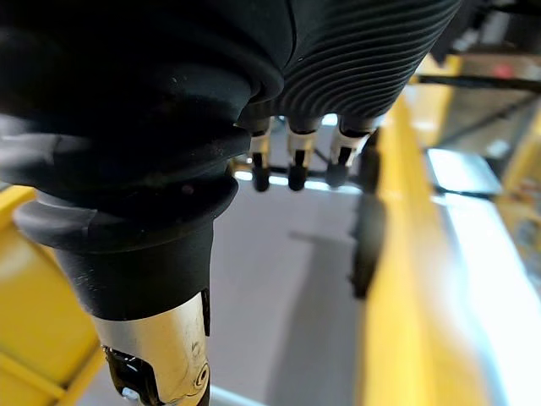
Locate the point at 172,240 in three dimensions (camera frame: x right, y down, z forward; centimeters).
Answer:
(-2.3, 0.7, 6.5)

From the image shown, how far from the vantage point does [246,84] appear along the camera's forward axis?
6.3 centimetres

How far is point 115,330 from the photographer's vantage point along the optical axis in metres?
0.08

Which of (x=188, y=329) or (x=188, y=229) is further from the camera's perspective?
(x=188, y=329)

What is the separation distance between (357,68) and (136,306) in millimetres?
102

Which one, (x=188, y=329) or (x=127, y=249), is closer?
(x=127, y=249)

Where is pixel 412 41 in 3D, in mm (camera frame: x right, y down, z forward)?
(43, -49, 74)

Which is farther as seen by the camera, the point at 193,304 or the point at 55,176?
the point at 193,304

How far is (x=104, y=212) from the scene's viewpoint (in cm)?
5.8

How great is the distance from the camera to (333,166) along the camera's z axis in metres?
0.17

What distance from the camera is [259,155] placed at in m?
0.17

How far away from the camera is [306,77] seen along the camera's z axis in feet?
0.28

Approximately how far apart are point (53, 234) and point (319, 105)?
0.313ft

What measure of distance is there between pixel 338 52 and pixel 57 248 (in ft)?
0.29

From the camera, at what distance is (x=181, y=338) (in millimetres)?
89

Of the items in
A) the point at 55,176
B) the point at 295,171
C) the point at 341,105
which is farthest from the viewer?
the point at 295,171

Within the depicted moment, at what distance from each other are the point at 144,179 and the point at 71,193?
1.6 cm

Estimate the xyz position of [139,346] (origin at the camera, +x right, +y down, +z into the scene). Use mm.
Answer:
(-41, 43, 83)

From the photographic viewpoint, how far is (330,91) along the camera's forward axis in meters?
0.09

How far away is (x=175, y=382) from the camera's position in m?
0.09

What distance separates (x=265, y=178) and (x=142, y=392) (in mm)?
134

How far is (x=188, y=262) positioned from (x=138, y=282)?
0.01 meters

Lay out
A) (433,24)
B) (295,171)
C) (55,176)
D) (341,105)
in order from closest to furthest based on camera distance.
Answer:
(55,176)
(433,24)
(341,105)
(295,171)
